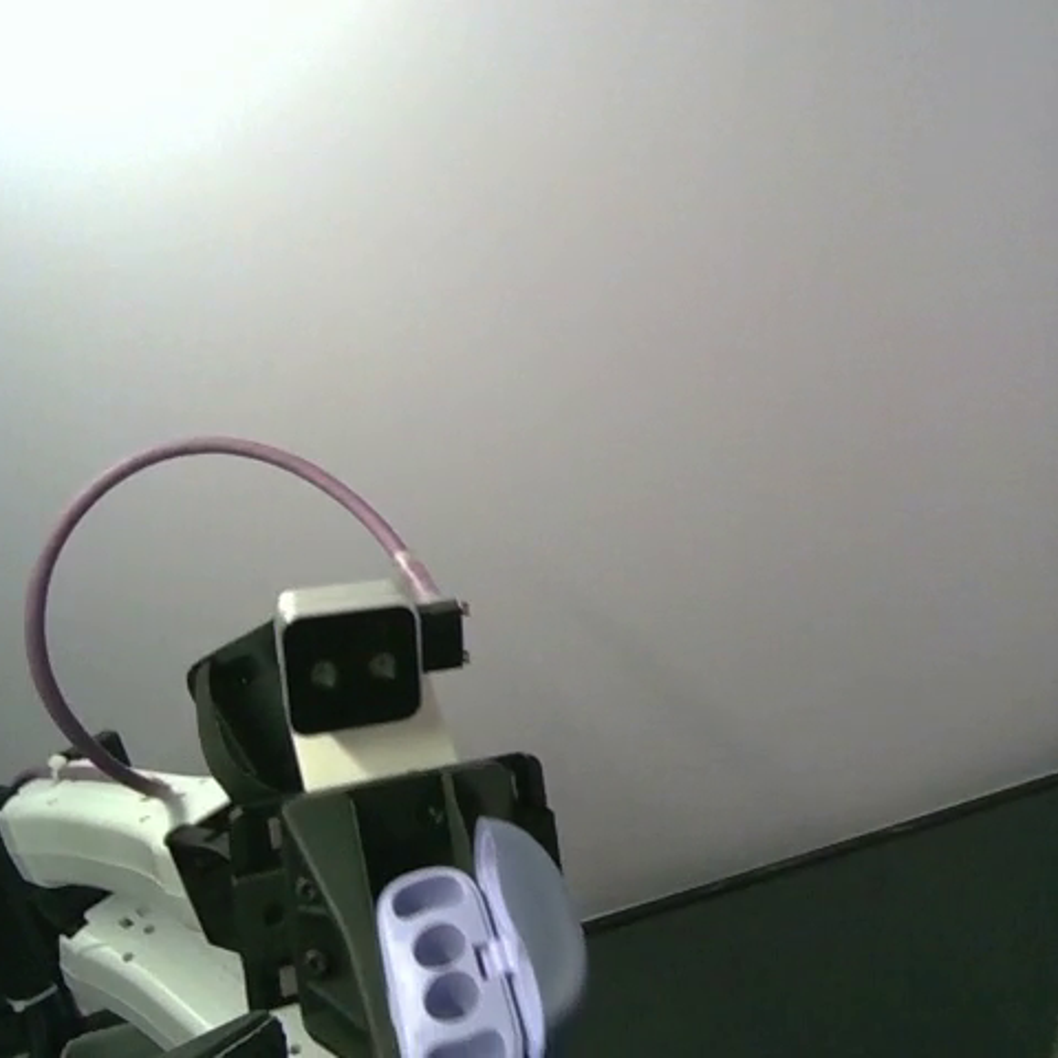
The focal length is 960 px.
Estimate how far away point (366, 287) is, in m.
0.68
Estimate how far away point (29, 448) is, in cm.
63.8
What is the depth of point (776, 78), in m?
0.73
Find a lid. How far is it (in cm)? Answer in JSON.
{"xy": [516, 871], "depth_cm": 24.4}
